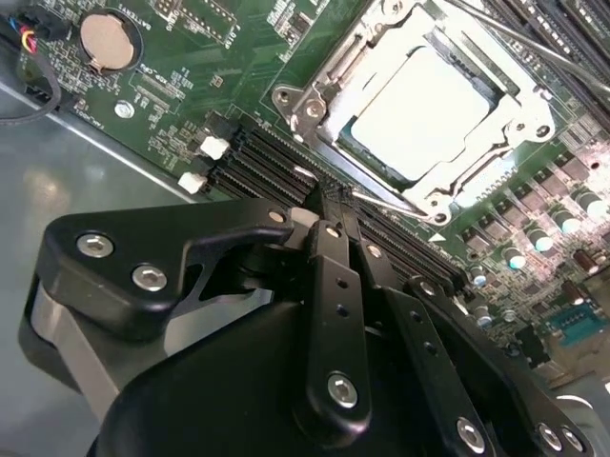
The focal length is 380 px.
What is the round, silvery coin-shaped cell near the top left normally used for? It normally supplies a small amount of backup power to keep the board's clock and settings alive.
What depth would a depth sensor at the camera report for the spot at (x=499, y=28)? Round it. I'd say 13 cm.
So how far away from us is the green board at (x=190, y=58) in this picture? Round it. 15 cm or so.
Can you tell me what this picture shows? A black robotic gripper with several jointed fingers reaches over a green computer motherboard with a processor socket and memory slots.
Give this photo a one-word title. Motherboard
